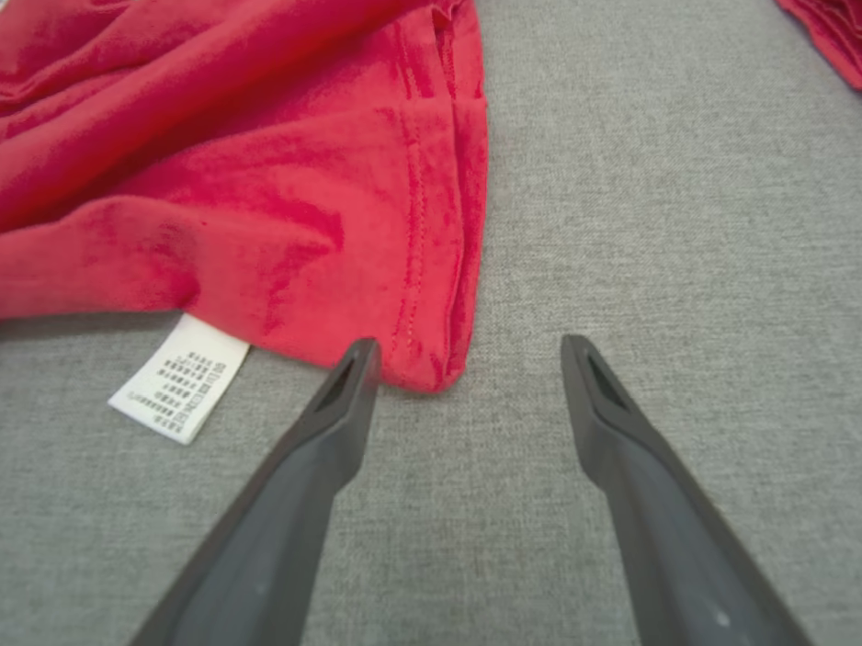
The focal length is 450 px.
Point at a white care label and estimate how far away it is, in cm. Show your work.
Pixel: (179, 377)
Edges: (146, 426), (212, 326)
Size in pixels = sqrt((212 - 146)^2 + (426 - 326)^2) = 120 px
Real size ≈ 3.1 cm
Distance from the camera = focal length * real size / size in pixels = 450 * 3.1 / 120 = 11.6 cm
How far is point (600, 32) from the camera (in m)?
0.195
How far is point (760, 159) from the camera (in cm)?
14.9
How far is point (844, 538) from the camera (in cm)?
9.5
